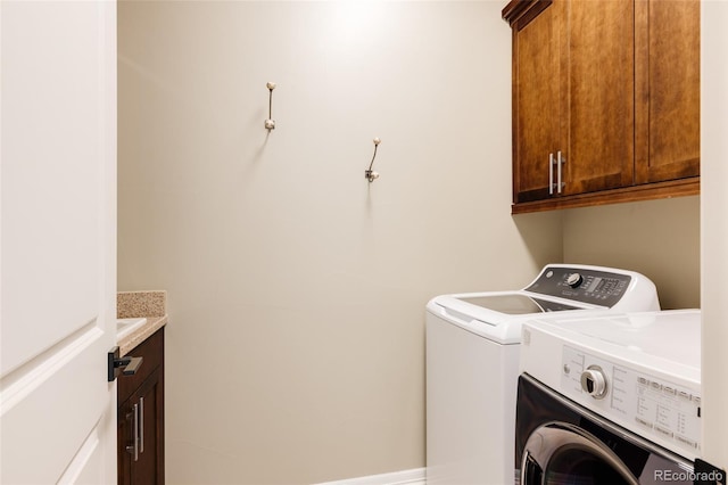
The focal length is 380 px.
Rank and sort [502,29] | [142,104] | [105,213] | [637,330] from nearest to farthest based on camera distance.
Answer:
[105,213] → [637,330] → [142,104] → [502,29]

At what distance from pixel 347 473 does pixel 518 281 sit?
120cm

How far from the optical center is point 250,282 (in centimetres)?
162

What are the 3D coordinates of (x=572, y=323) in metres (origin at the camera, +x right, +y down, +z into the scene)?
(0.58, 0.23, 1.07)

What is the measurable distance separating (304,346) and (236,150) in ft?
2.89

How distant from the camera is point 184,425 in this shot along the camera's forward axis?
1559mm

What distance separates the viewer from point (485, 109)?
1.86 m

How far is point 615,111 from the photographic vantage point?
1.30 m

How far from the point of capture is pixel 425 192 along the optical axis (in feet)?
5.90

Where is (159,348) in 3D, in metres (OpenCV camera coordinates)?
(-0.79, 0.41, 1.49)

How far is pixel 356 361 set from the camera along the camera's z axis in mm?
1726

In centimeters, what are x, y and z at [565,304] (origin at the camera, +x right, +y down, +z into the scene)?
(78, 24, 147)

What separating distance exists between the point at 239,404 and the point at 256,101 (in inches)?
50.0

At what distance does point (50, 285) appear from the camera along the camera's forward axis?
526 mm

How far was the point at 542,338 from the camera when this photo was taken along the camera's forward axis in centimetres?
102

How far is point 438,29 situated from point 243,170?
1.12 metres

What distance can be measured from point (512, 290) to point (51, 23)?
1886mm

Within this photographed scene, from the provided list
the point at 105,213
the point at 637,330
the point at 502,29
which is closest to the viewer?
the point at 105,213

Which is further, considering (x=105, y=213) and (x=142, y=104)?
(x=142, y=104)

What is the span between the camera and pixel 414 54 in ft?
5.82

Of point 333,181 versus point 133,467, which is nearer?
point 133,467

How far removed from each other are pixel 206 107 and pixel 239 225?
1.64ft

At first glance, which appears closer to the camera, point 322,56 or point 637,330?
point 637,330
